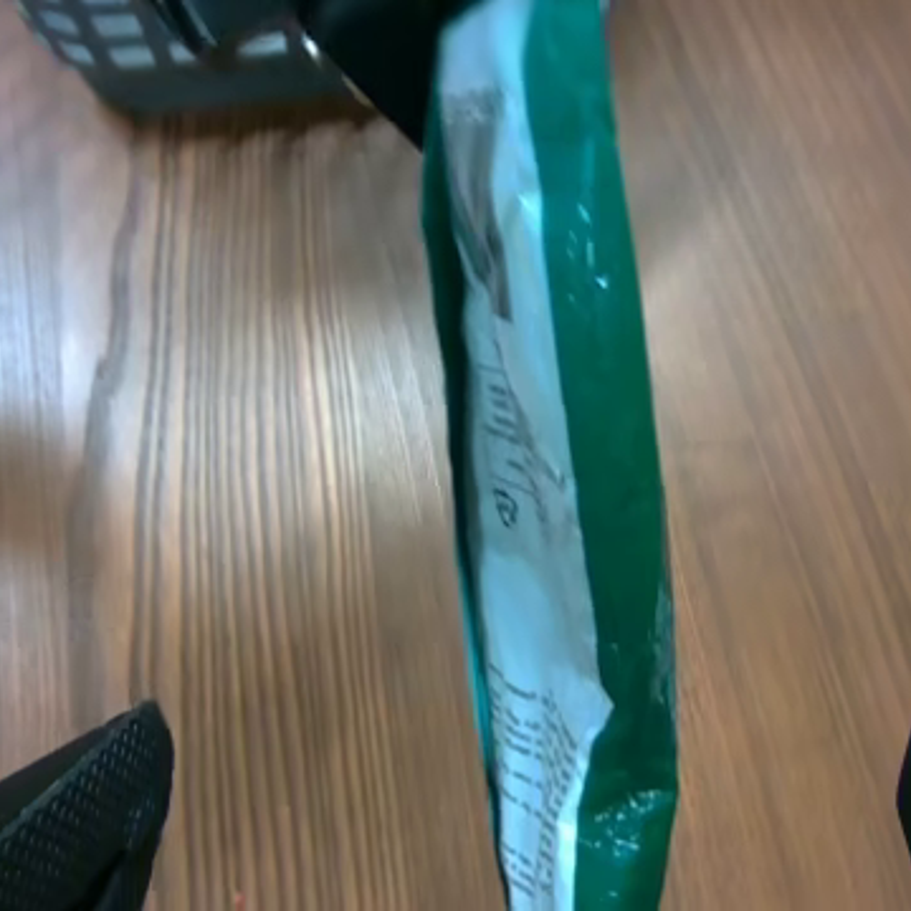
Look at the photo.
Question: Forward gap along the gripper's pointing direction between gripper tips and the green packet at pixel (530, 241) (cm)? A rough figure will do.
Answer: 4 cm

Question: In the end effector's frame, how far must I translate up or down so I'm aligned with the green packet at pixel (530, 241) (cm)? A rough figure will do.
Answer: up: 5 cm

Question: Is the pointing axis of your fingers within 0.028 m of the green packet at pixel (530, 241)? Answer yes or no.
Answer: no

